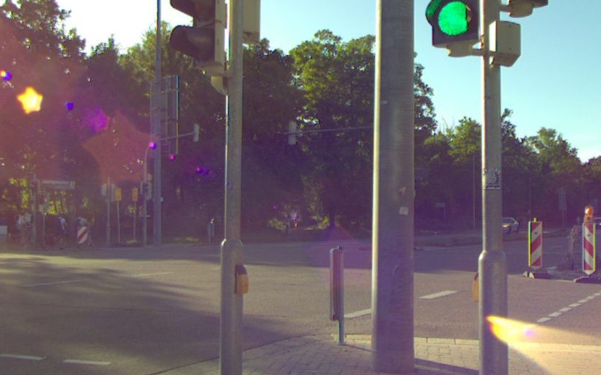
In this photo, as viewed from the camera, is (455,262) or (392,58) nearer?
(392,58)

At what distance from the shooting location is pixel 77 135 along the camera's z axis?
1943 inches

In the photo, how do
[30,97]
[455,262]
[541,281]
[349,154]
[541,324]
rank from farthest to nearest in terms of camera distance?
[349,154] → [30,97] → [455,262] → [541,281] → [541,324]

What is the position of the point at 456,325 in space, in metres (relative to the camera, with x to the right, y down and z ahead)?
(1.90, 1.64, 8.95)

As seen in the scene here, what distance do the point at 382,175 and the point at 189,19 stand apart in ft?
8.35

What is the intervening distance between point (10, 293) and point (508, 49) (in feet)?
31.0

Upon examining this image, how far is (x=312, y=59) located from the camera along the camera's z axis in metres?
70.6

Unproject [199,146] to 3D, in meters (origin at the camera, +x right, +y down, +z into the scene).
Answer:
(-8.02, -3.16, 55.99)

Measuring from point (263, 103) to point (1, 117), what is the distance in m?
25.0

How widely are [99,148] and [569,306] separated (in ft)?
142

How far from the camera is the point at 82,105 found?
50.5m

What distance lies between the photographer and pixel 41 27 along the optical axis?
54.3 meters

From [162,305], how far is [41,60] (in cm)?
4444

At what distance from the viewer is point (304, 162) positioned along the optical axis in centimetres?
7472

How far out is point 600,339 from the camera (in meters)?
8.26

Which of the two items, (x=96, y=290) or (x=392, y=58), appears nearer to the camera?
(x=392, y=58)

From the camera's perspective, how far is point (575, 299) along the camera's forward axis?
11.8m

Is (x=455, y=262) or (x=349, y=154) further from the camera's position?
(x=349, y=154)

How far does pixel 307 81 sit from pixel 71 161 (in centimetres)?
2487

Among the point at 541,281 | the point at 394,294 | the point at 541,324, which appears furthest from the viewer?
the point at 541,281

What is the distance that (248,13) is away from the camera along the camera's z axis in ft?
16.9

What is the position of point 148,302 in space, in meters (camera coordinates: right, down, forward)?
(-2.27, 1.65, 10.49)

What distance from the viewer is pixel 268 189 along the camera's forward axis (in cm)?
6459
